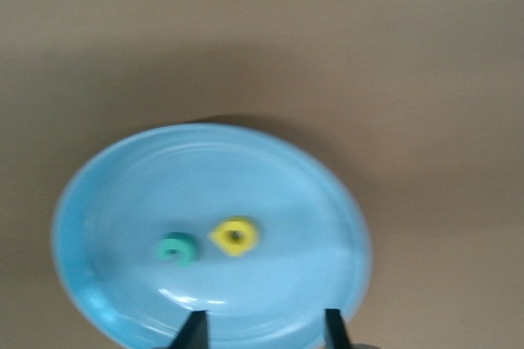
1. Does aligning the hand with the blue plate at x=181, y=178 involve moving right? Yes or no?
No
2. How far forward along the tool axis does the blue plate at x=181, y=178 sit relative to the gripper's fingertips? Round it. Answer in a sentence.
The approach depth from the fingertips to the blue plate at x=181, y=178 is about 5 centimeters.
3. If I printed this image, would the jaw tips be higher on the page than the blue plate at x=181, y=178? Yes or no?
No.
